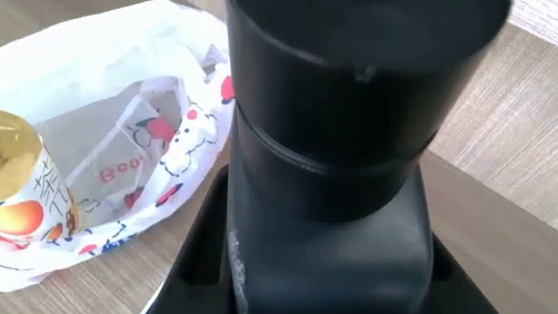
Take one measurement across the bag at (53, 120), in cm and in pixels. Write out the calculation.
Actual size ≈ 19.9 cm
Opposite edges: (22, 39), (105, 252)
Size in pixels = √((105 − 22)² + (252 − 39)²) = 229 px
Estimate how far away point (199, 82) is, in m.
0.433
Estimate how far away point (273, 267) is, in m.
0.069
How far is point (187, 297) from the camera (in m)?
0.079
